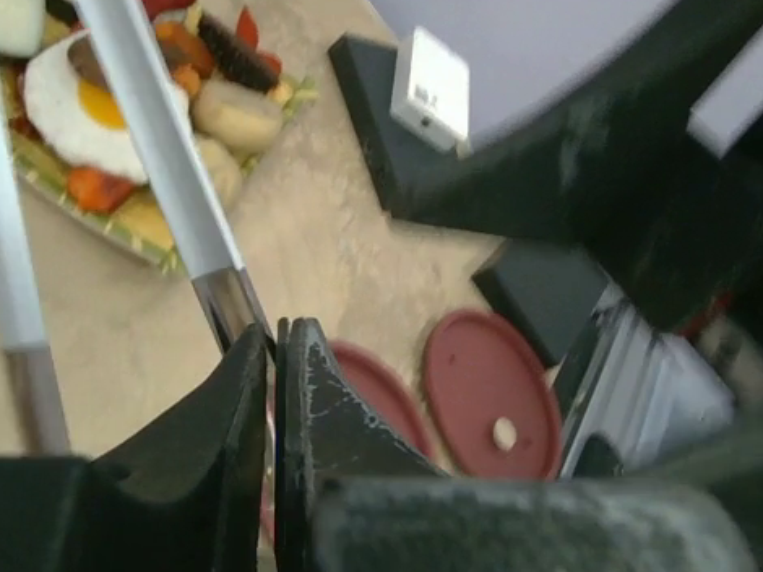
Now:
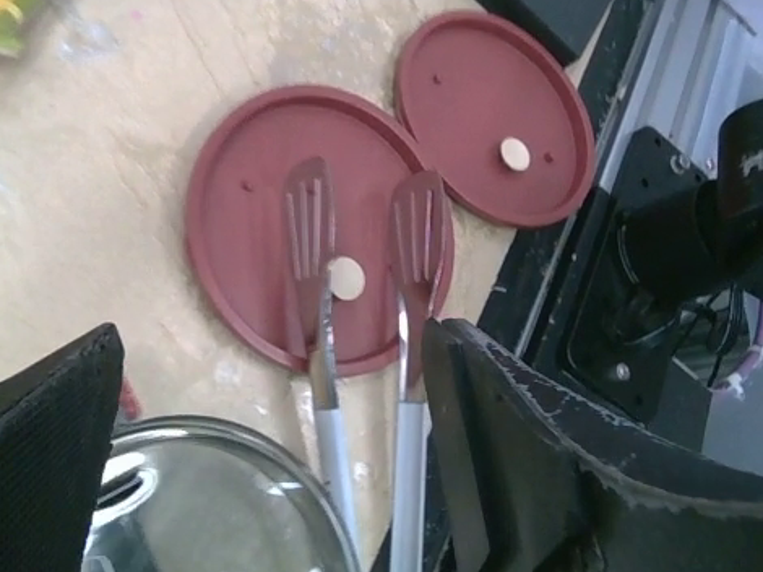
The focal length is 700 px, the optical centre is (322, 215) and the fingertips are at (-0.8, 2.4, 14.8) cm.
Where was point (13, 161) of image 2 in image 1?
[154, 355]
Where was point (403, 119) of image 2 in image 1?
[425, 385]
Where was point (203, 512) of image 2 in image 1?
out of view
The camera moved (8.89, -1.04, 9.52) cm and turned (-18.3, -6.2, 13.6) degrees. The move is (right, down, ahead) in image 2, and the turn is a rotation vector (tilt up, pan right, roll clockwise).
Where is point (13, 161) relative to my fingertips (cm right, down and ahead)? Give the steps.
Match in image 1: (154, 355)
Lens distortion: small
Corrected for the turn = (154, 355) rotated by (18.3, 6.2, -13.6) degrees = (245, 156)
Parallax in x = 245 - 13 = 232 px
Pixels from centre = 245 - 322 = -77 px
Depth = (focal length * move right - pixels from centre * move ahead) / parallax = (700 * 8.89 - (-77) * 9.52) / 232 = (6223 - (-733.04)) / 232 = 6956.04 / 232 = 30.0 cm
Right of the camera = (x - centre x) * depth / focal length = (13 - 322) * 30.0 / 700 = -13.2 cm
Down from the camera = (y - centre y) * depth / focal length = (161 - 215) * 30.0 / 700 = -2.3 cm
Offset = (right, down, depth) - fingertips = (-13.2, -2.3, 30.0) - (-0.8, 2.4, 14.8) = (-12.4, -4.7, 15.2) cm
Between the fingers? no
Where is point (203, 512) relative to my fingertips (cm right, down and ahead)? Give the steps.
Match in image 1: out of view, so can't triangulate
Estimated depth ~ 27.7 cm
Right of the camera = (x - centre x) * depth / focal length = (203 - 322) * 27.7 / 700 = -4.7 cm
Down from the camera = (y - centre y) * depth / focal length = (512 - 215) * 27.7 / 700 = 11.8 cm
Offset = (right, down, depth) - fingertips = (-4.7, 11.8, 27.7) - (-0.8, 2.4, 14.8) = (-3.9, 9.4, 12.9) cm
Between the fingers? no
